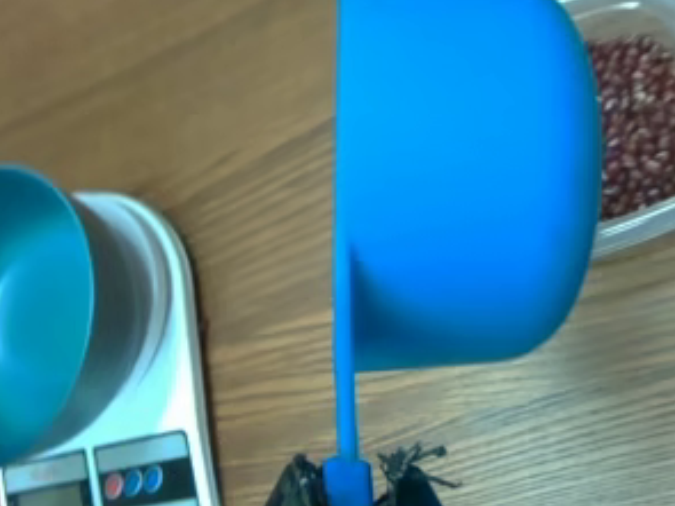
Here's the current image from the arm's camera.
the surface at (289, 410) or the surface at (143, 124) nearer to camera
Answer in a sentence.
Between the surface at (289, 410) and the surface at (143, 124), the lens is nearest to the surface at (289, 410).
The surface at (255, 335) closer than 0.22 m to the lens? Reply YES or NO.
NO
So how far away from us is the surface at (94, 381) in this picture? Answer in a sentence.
The range from the camera to the surface at (94, 381) is 0.395 m.
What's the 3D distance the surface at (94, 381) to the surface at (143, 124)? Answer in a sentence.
Between the surface at (94, 381) and the surface at (143, 124), the distance is 0.198 m.
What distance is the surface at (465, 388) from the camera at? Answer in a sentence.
The distance from the camera to the surface at (465, 388) is 0.390 m.
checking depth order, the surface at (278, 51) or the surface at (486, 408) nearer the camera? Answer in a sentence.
Of the surface at (278, 51) and the surface at (486, 408), the one in front from the camera's view is the surface at (486, 408).
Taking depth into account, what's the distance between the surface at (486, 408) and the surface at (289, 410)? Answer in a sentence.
The distance from the surface at (486, 408) to the surface at (289, 410) is 0.115 m.
